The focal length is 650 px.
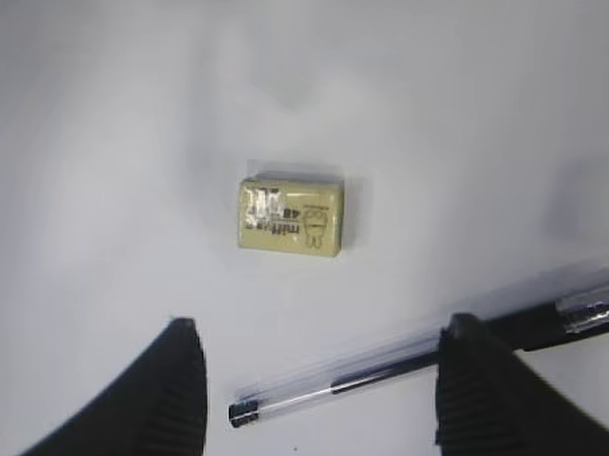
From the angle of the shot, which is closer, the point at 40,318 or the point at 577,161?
the point at 577,161

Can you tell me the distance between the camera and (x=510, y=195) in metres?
0.20

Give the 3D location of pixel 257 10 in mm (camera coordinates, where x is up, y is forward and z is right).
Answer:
(68, 202, -15)

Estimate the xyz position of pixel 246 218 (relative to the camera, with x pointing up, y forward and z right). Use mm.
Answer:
(3, 212, -18)

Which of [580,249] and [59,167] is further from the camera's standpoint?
[59,167]

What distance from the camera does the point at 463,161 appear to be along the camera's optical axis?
0.20 m

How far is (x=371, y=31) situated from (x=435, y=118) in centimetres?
3.3

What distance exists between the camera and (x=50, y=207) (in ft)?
0.78

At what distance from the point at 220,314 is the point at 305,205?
0.06 metres

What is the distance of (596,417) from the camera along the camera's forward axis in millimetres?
209

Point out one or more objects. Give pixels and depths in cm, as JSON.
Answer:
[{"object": "eraser", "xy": [293, 213], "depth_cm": 20.7}]

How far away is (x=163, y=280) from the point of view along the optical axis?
237mm

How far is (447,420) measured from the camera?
0.364 feet

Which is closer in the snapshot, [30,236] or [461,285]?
[461,285]

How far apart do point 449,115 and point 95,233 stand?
12.9 cm

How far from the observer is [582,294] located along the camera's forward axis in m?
0.20

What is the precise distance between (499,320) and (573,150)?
5.7 centimetres

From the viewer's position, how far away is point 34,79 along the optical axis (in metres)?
0.23
